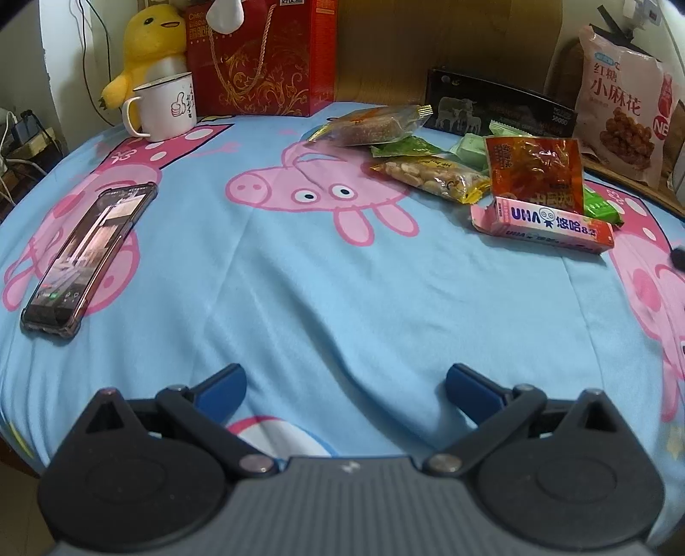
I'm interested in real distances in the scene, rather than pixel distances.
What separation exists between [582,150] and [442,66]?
261 mm

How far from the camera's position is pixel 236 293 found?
166 mm

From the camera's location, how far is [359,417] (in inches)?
5.01

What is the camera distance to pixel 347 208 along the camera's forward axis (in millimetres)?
219

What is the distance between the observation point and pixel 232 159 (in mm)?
274

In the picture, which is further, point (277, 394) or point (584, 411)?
point (277, 394)

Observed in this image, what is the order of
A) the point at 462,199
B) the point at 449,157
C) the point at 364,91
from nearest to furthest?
1. the point at 462,199
2. the point at 449,157
3. the point at 364,91

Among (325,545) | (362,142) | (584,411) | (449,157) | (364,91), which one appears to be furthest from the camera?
(364,91)

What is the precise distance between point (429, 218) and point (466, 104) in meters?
0.22

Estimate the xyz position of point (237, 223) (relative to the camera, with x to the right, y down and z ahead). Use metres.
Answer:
(-0.077, -0.048, 0.205)

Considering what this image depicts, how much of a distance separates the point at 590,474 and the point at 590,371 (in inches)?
4.96

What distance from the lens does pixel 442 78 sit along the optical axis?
312mm

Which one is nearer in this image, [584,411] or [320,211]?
[584,411]

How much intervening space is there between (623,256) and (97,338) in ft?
1.31

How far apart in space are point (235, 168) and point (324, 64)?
233mm

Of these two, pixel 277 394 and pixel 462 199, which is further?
pixel 462 199

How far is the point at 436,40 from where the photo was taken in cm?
35.8

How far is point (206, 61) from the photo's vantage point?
1.079 ft

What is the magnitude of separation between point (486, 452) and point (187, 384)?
128 millimetres

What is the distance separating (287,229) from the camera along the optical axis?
202 mm

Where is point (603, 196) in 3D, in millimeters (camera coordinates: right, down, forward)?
(307, -119, 282)

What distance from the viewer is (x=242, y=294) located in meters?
0.17

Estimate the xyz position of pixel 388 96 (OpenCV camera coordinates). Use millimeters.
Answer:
(62, -319, 441)
